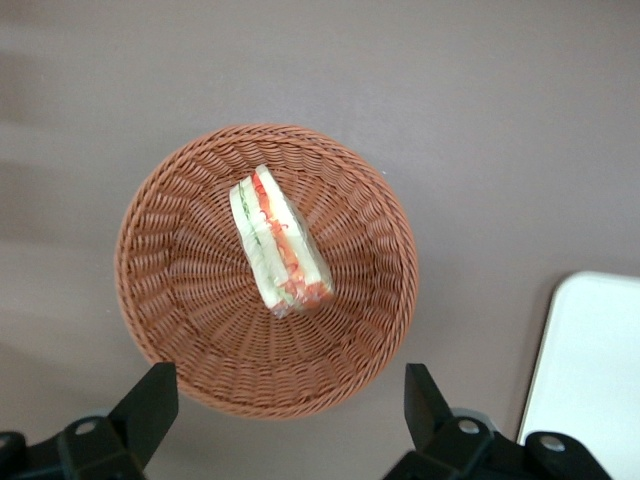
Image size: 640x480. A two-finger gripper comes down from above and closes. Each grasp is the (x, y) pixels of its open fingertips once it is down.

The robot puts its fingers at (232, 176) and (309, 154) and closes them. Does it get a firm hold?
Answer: No

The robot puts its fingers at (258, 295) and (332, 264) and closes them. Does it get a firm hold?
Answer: Yes

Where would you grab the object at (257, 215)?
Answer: [[248, 288], [325, 243]]

